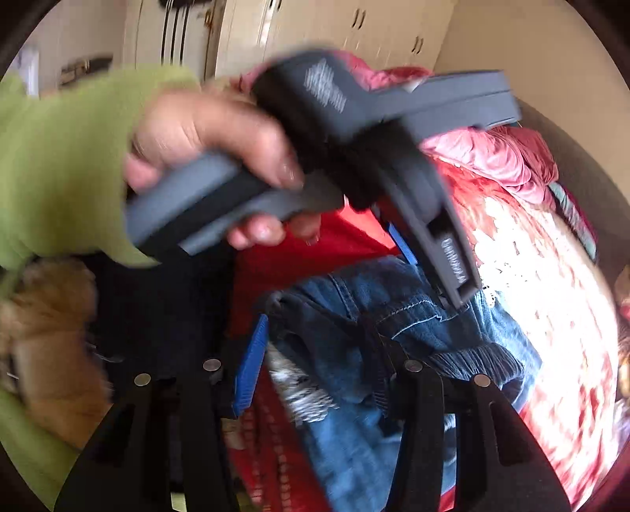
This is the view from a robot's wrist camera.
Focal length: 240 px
How far is the point at (233, 117) from me, looking through this camera? [centimetres]
about 7.9 cm
Which is the far one, the point at (213, 303) or the point at (320, 410)?
the point at (213, 303)
Estimate the distance between the camera and the point at (302, 431). [centimetres]
about 11.9 cm
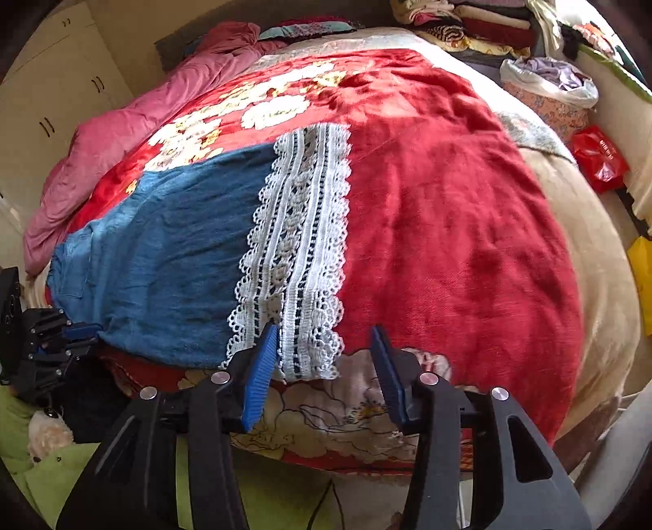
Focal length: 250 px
How far is the point at (446, 354) from me, looking through this camera? [centimetres]
about 11.6 cm
Which is the far one, the point at (344, 327) or the point at (348, 174)?
the point at (348, 174)
Estimate the distance between the camera and the point at (397, 410). [centimetres]
about 6.8 cm
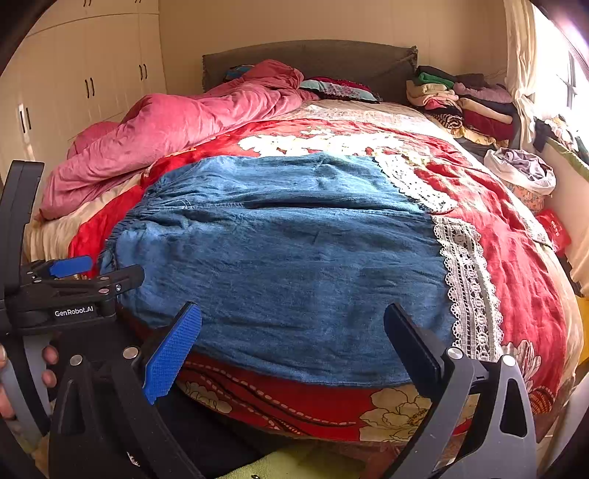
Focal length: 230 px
How far is the point at (388, 401) from me, looking through this camera? [centimetres]
about 14.9 cm
Which is the far one, the point at (219, 323) or the point at (103, 296)?
the point at (219, 323)
Estimate the distance between the camera and the point at (173, 136). [centimetres]
about 52.6 cm
